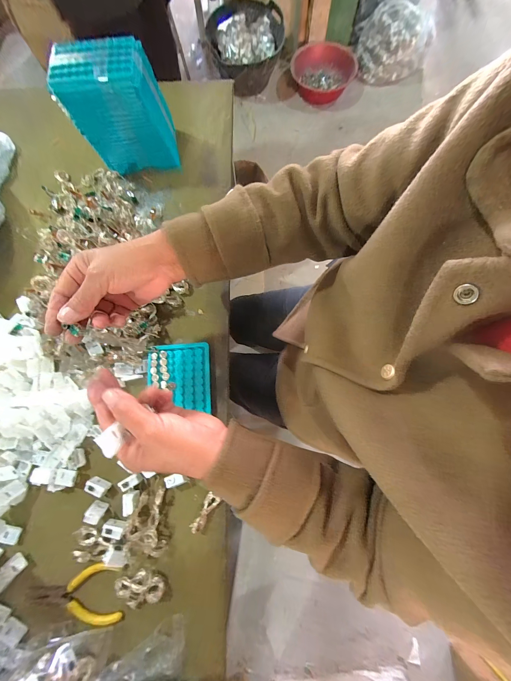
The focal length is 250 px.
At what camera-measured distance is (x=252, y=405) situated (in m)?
0.567

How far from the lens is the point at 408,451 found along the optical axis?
187 mm

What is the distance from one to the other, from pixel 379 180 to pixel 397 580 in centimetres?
34.2

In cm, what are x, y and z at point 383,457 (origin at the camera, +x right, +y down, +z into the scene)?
(9.8, 9.0, 18.9)

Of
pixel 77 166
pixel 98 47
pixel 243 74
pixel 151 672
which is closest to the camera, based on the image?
pixel 151 672

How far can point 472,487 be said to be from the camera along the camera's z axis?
157 millimetres

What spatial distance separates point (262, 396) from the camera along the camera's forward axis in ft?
1.839

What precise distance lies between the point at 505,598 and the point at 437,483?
0.053 meters

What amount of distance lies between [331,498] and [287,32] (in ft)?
8.467

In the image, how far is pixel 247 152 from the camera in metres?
1.304

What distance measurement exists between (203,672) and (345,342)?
1.399ft

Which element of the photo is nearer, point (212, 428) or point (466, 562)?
point (466, 562)

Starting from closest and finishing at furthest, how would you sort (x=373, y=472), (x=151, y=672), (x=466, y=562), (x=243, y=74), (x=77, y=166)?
(x=466, y=562) → (x=373, y=472) → (x=151, y=672) → (x=77, y=166) → (x=243, y=74)

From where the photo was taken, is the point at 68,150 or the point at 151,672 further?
the point at 68,150

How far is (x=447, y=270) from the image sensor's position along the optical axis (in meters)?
0.140

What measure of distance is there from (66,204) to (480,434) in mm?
658

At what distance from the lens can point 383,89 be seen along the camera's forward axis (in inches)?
55.39

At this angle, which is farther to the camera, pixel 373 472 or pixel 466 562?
pixel 373 472

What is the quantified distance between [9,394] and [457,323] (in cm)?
51.4

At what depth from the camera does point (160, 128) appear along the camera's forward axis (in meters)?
0.412

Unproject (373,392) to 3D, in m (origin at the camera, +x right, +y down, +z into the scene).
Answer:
(0.113, 0.050, 0.236)

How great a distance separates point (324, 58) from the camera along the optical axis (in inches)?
51.98

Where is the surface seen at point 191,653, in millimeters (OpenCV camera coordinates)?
(-78, 378, 297)
